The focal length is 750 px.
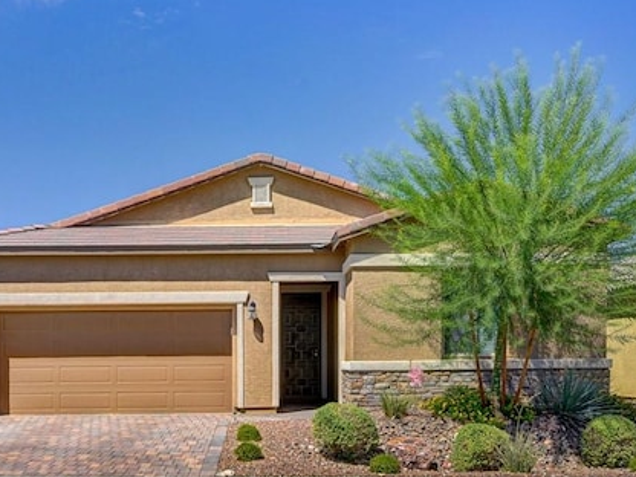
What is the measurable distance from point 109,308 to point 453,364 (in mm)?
7434

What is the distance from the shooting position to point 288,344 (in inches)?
717

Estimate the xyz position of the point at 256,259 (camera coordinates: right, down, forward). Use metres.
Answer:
(-1.36, 0.45, 16.47)

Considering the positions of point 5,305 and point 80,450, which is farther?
point 5,305

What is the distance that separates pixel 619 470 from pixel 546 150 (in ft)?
17.0

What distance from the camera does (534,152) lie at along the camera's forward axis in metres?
12.3

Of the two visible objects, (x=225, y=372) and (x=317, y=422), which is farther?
(x=225, y=372)

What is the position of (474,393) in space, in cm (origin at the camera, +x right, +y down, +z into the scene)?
(294, 291, 1424)

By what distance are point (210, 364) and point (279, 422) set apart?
2554 mm

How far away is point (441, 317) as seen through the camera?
12.7 m

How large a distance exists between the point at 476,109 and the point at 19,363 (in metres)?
11.0

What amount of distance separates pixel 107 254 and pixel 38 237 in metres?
2.02

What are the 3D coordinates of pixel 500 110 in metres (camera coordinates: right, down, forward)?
(3.11, -2.17, 12.96)

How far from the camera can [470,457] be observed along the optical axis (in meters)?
11.6

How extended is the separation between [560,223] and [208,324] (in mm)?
8025

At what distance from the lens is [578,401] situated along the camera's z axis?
1384cm

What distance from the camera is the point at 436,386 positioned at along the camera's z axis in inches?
593

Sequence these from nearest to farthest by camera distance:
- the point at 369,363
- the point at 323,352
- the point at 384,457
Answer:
the point at 384,457, the point at 369,363, the point at 323,352

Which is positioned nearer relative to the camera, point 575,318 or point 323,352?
point 575,318

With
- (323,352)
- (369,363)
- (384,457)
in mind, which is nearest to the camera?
(384,457)

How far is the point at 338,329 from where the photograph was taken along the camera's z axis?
16557 mm

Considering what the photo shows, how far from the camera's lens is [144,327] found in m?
16.4

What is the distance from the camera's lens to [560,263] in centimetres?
1196
